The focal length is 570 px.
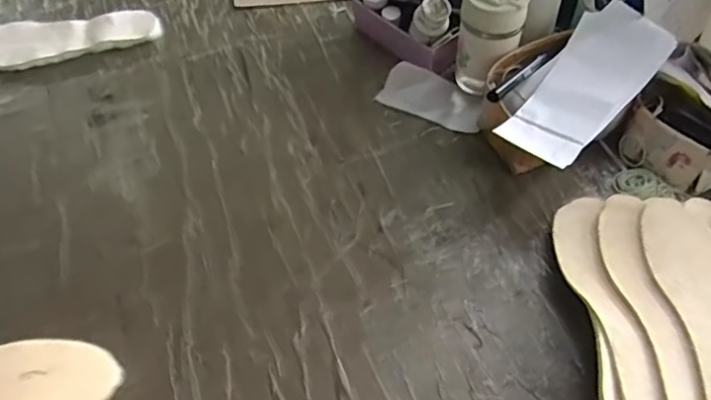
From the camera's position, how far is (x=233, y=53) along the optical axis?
85.1cm

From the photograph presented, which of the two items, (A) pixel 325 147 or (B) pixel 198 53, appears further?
(B) pixel 198 53

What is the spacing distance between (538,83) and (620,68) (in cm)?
9.9

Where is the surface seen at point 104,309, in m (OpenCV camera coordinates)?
(-0.268, 0.117, 0.637)

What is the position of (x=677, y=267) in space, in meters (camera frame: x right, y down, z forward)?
(0.335, 0.070, 0.570)

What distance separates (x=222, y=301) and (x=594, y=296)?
391 mm

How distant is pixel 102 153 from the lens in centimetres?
75.5

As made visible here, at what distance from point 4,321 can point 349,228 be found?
0.38 meters

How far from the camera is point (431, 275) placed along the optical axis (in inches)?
25.19

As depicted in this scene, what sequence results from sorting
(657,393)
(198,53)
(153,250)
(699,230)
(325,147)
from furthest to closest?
(198,53) → (325,147) → (153,250) → (699,230) → (657,393)

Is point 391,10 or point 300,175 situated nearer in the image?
point 300,175

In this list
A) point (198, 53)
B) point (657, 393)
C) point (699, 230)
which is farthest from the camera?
point (198, 53)

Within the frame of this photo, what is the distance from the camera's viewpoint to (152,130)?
0.78m

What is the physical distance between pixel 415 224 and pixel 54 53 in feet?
1.88

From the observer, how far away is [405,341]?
0.60m

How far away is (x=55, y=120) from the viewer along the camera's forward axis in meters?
0.79

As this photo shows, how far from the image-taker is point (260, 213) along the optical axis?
0.70 meters

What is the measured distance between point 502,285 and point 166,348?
0.36 metres

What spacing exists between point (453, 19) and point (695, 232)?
39.9cm

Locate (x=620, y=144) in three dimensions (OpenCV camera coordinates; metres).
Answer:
(0.347, -0.072, 0.717)

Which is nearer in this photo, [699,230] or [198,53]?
[699,230]

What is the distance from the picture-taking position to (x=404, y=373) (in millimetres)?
581

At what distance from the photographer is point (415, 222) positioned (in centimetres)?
68.0
